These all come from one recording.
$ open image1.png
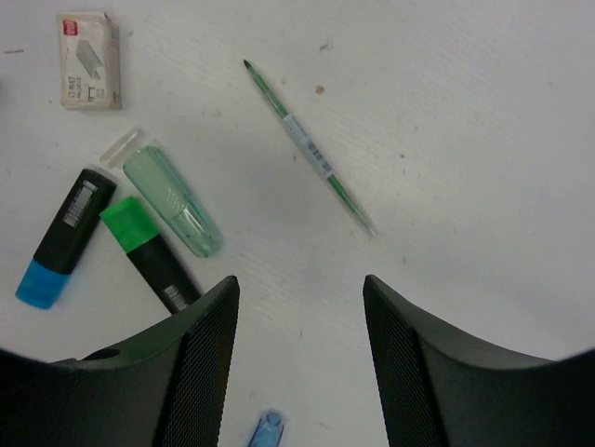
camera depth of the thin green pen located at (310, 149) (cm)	25
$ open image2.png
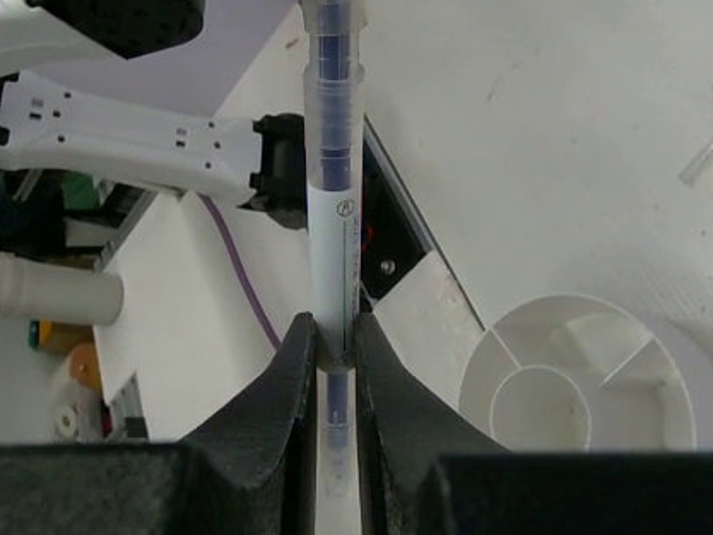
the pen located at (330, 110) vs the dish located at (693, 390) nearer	pen
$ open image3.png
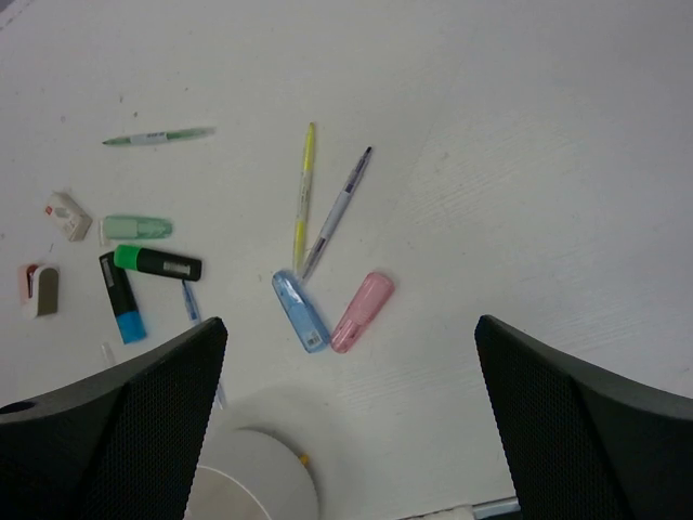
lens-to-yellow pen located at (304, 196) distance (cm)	41
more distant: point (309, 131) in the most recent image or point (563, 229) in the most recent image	point (309, 131) in the most recent image
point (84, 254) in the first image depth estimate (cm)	26
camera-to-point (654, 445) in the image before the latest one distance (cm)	40
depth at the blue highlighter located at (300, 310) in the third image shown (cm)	41
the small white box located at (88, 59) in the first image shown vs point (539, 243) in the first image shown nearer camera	small white box located at (88, 59) in the first image shown
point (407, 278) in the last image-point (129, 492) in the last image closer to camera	point (129, 492) in the last image
